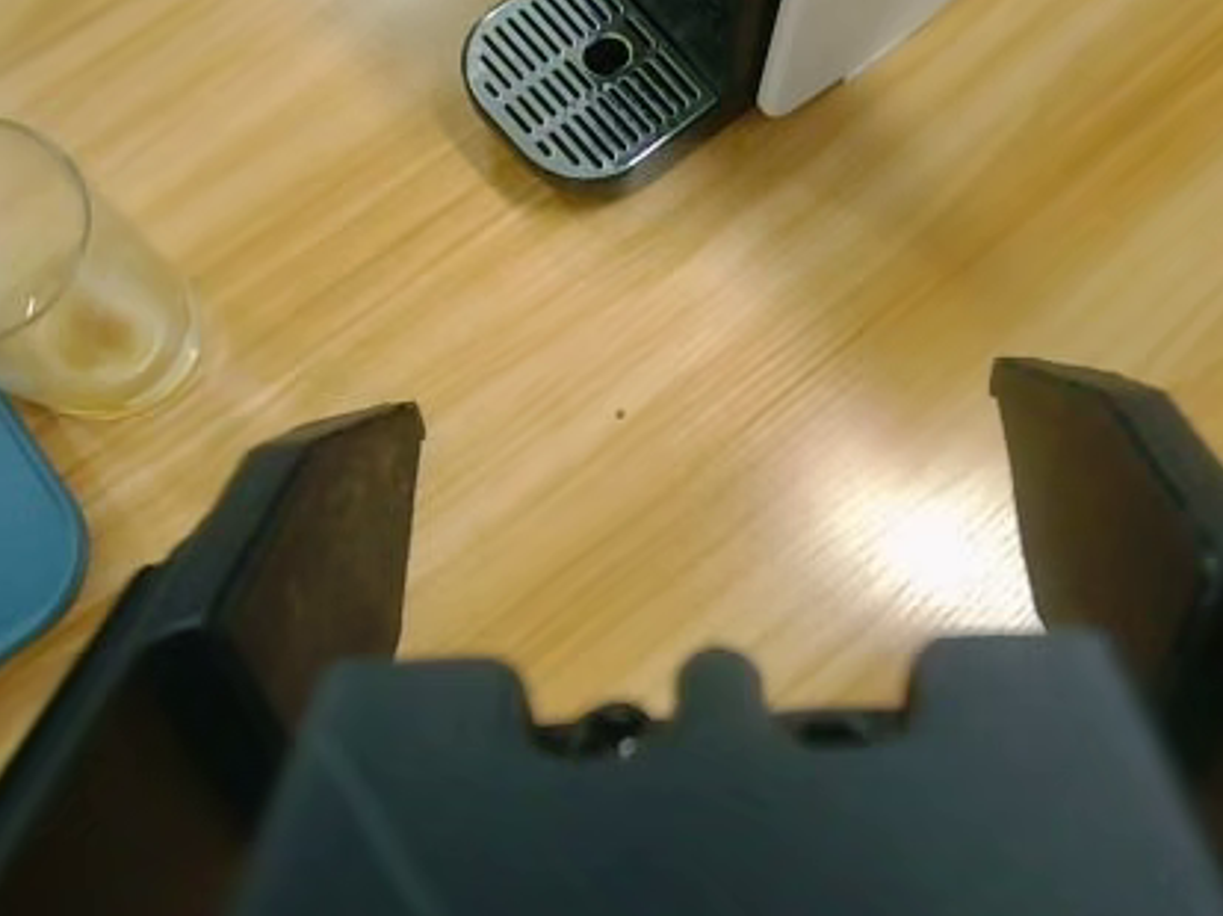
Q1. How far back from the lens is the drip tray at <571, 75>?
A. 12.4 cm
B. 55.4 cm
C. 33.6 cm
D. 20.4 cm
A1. C

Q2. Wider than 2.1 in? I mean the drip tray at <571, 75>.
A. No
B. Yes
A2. B

